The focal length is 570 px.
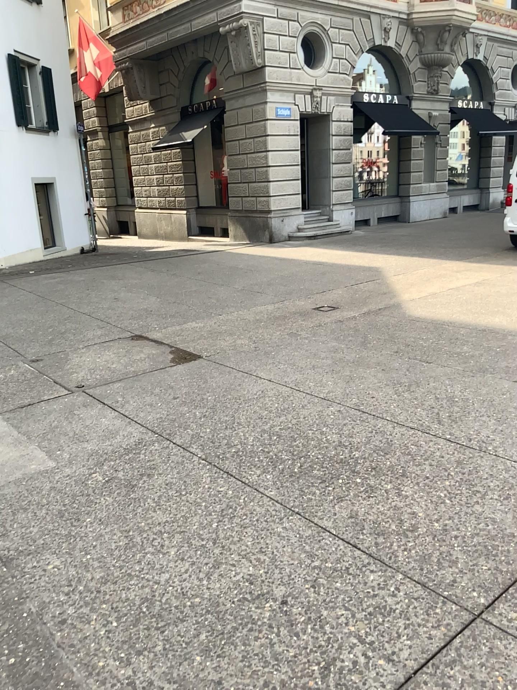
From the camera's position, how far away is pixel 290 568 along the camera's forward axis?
2.22 m

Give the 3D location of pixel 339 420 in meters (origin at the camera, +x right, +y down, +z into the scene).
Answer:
(0.51, 0.51, 3.55)

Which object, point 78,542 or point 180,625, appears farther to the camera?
point 78,542

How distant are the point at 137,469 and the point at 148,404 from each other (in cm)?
96

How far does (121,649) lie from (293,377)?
2668 millimetres

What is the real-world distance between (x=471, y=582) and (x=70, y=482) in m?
1.97

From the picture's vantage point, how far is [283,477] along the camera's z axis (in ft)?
9.57

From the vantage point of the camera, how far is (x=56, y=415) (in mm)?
3908

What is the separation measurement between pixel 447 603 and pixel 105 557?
4.38 ft

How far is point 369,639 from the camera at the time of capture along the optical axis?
6.13ft

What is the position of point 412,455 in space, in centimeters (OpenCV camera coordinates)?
(82, 62, 304)

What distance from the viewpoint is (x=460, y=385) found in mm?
3979

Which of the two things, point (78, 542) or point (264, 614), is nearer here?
point (264, 614)

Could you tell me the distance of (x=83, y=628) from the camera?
199cm

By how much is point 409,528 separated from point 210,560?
2.77ft

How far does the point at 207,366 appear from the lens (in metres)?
4.77

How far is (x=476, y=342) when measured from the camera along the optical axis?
489cm

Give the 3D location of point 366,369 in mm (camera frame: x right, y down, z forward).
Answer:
(836, 245, 4410)

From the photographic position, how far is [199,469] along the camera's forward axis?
3053mm

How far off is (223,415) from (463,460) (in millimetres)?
1518
